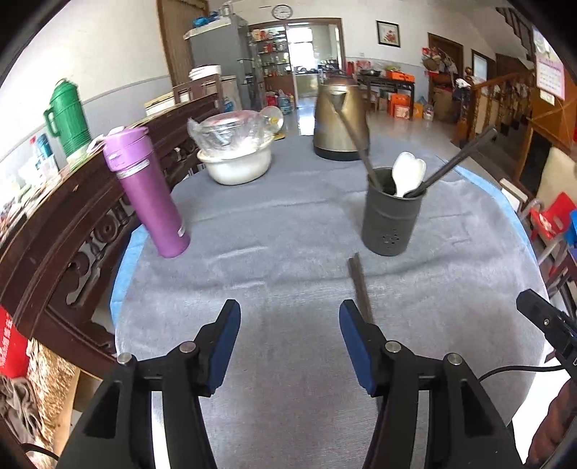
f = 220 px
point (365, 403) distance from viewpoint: 17 centimetres
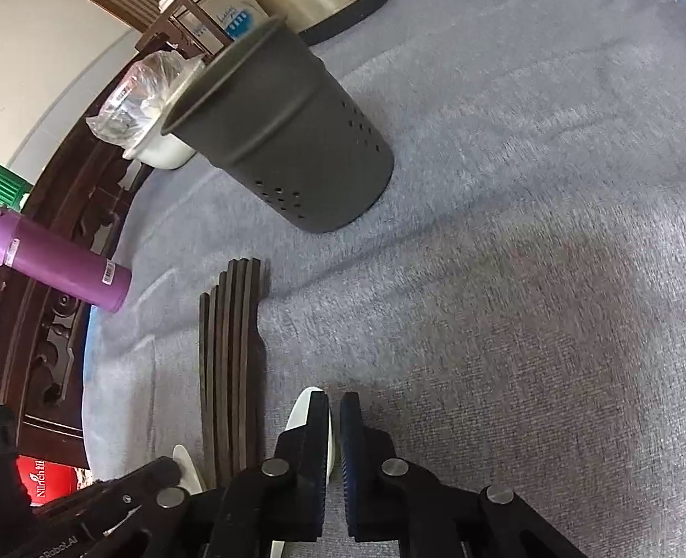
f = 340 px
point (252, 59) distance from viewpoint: 11 centimetres
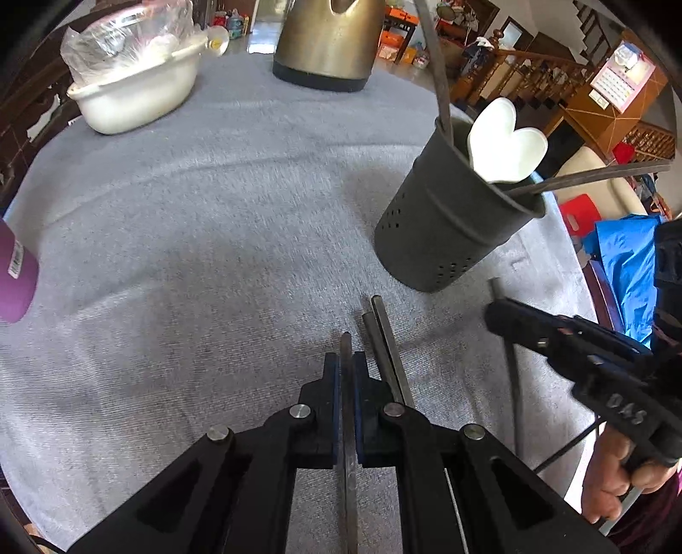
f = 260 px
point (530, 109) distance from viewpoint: 191 centimetres
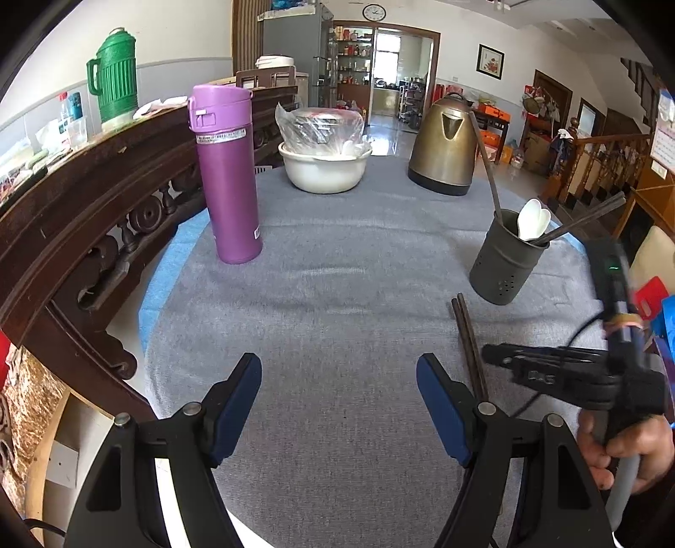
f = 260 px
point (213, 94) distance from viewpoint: 17 centimetres
